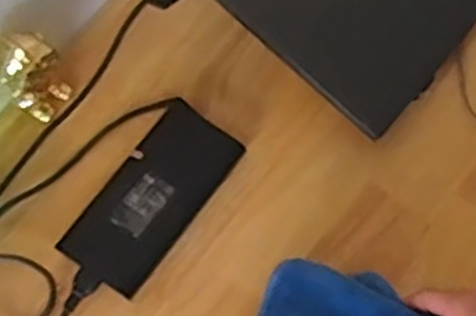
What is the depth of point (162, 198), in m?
0.747
